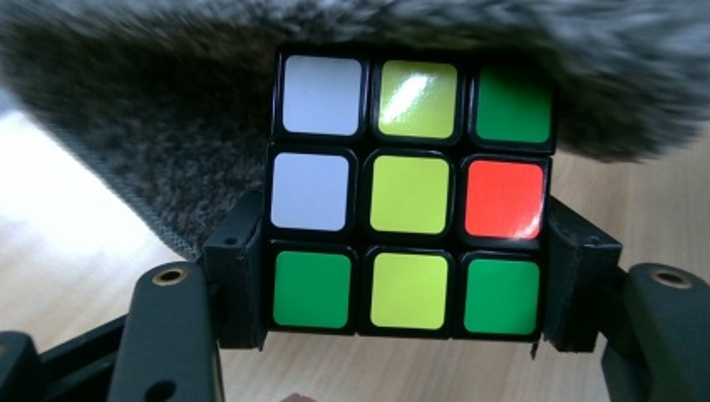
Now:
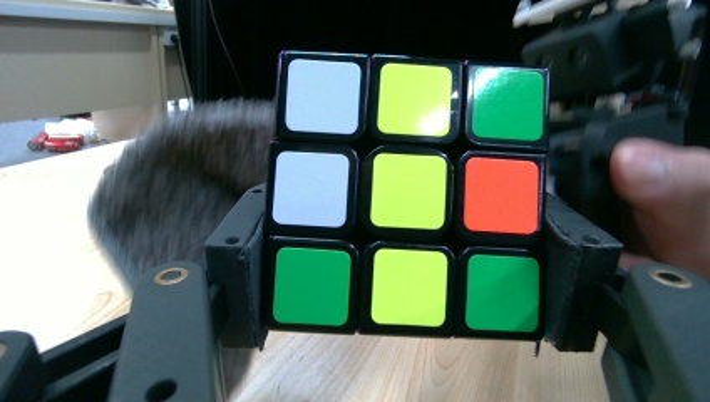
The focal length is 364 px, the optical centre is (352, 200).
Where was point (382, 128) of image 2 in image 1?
moved
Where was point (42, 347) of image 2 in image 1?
[111, 258]
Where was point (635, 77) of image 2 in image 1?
out of view
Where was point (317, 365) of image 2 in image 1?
hidden
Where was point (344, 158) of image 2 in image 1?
moved
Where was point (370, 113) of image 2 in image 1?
moved
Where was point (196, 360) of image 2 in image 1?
on the gripper
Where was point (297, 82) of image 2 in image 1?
moved
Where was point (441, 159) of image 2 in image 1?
moved
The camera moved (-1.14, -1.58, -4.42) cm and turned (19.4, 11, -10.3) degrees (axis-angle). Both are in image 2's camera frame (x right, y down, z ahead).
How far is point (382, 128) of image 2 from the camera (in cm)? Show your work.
In image 1: it moved, so can't triangulate
Estimated depth ≈ 8.2 cm
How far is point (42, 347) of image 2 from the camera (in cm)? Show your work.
In image 1: (111, 258)
Lens distortion: small
Without the rotation = (111, 258) rotated by (-19.4, -11, 10.3) degrees = (-65, 353)
Disparity in x = -65 - 42 = -107 px
Pixels from centre = -65 - 352 = -417 px
Depth = (focal length * move right - pixels from centre * move ahead) / disparity = (364 * (-1.14) - (-417) * (-4.42)) / (-107) = (-414.96 - 1843.14) / (-107) = -2258.1 / (-107) = 21.1 cm
